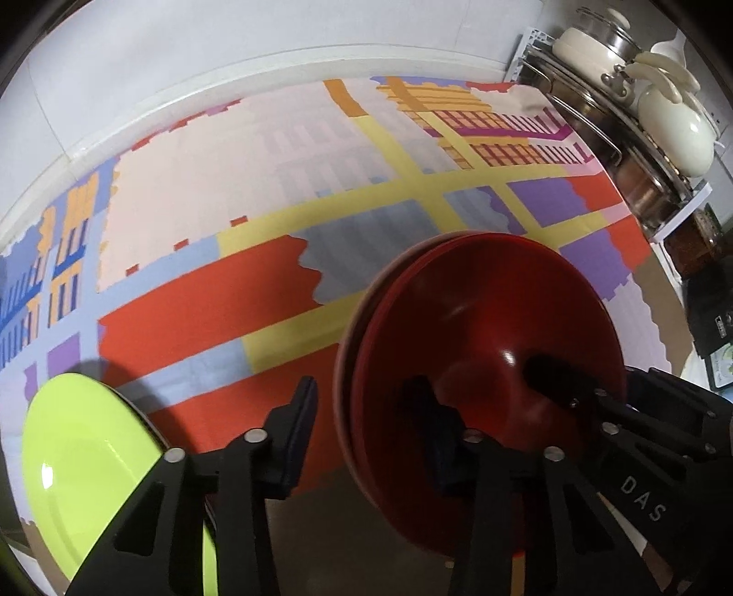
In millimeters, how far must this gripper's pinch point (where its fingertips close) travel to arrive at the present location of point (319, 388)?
33

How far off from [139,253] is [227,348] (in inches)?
4.84

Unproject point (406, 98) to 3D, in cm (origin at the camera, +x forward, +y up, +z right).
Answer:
(28.5, 27.4, 5.5)

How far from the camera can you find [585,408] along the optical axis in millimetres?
80

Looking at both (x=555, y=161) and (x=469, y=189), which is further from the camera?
(x=555, y=161)

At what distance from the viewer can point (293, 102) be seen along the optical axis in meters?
0.253

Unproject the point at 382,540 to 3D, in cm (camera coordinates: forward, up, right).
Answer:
(12.0, -12.9, 1.1)

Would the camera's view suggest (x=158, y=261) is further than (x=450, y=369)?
Yes

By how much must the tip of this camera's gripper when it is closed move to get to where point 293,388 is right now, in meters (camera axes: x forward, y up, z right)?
(0.019, -0.008, -0.039)

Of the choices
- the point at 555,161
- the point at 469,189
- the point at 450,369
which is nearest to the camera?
the point at 450,369

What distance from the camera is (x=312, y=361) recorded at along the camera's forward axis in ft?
0.515

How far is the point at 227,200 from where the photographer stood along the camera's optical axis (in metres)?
0.196

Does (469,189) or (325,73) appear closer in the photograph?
(469,189)

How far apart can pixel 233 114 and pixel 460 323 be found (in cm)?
31.7

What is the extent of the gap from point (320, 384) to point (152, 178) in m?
0.262

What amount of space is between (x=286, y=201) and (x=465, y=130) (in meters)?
0.235

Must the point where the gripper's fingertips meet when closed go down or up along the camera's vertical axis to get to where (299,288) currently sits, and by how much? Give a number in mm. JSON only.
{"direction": "up", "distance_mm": 49}

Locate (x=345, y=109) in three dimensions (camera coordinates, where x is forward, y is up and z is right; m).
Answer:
(0.259, 0.228, -0.020)

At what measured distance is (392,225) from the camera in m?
0.200

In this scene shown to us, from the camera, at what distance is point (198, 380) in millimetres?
144

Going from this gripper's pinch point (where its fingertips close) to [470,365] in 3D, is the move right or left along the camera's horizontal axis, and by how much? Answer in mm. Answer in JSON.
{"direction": "right", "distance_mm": 55}

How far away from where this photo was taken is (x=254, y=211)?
7.62 inches

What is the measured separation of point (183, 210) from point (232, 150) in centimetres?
8.1

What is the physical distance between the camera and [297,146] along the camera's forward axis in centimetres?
22.6

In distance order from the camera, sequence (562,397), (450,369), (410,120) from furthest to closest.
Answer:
(410,120), (450,369), (562,397)

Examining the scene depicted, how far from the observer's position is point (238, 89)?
0.772 feet

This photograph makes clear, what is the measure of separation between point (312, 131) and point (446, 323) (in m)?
0.234
